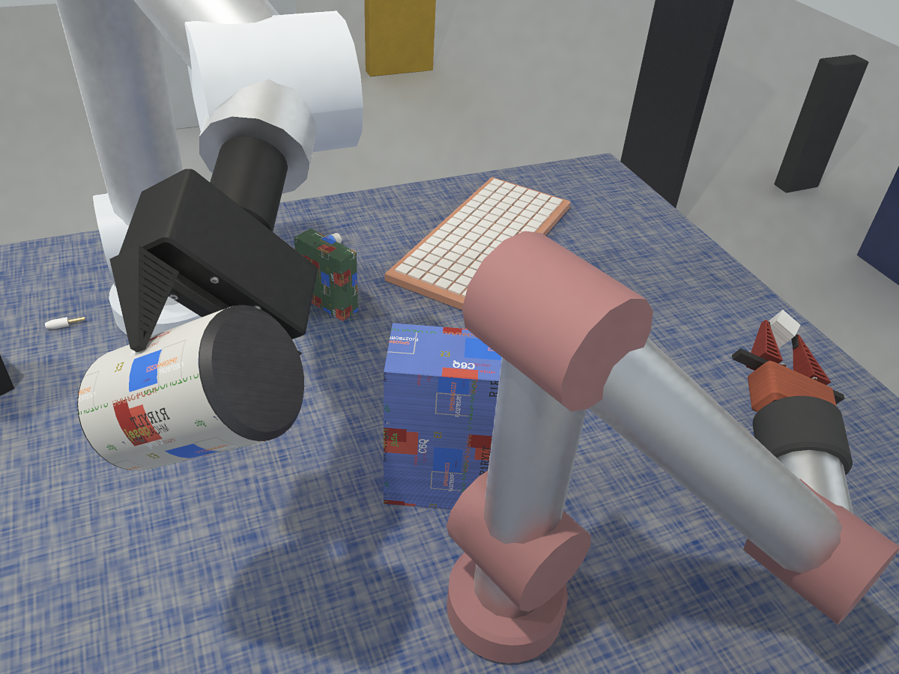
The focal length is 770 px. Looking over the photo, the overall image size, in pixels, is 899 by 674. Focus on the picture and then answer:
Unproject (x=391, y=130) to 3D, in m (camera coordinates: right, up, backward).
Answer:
(-0.259, 0.920, -3.443)

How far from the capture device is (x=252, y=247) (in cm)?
47.3

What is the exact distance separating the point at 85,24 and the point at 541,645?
0.611 metres

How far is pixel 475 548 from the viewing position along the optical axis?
1.813 ft

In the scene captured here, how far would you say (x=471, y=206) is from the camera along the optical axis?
3.590ft

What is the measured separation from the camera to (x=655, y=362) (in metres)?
0.442

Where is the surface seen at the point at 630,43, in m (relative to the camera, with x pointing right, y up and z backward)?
(1.053, 1.712, -4.496)

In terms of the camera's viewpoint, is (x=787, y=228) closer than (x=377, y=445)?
No

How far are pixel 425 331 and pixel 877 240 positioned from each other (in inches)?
104.13

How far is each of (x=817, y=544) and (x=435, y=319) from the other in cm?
50.2

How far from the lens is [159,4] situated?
0.536 meters

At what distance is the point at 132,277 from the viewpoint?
1.365ft

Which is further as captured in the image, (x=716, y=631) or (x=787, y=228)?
(x=787, y=228)

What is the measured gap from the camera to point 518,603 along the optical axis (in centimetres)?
53.5

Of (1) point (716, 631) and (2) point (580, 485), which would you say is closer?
(1) point (716, 631)

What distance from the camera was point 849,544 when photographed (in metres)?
0.540

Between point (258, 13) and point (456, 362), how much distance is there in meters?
0.293

